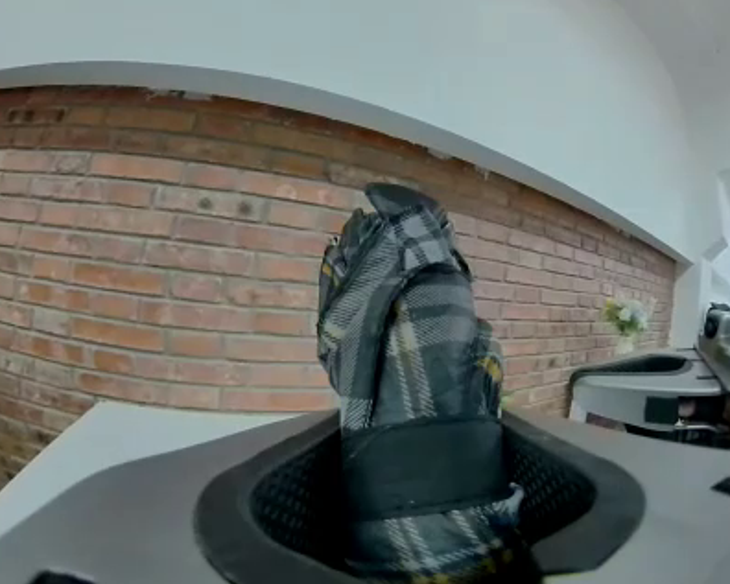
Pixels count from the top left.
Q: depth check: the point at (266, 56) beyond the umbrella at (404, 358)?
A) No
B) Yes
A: B)
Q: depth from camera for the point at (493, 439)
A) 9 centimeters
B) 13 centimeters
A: A)
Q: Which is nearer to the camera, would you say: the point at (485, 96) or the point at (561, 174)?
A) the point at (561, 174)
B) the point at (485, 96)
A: B)
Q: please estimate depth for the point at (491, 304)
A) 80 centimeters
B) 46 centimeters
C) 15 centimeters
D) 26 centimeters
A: A)
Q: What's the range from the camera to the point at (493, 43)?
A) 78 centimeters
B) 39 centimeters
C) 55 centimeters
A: C)
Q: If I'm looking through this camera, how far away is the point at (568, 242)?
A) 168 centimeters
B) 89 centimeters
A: B)
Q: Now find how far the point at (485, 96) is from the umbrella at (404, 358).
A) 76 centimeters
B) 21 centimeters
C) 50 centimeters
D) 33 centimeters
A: A)
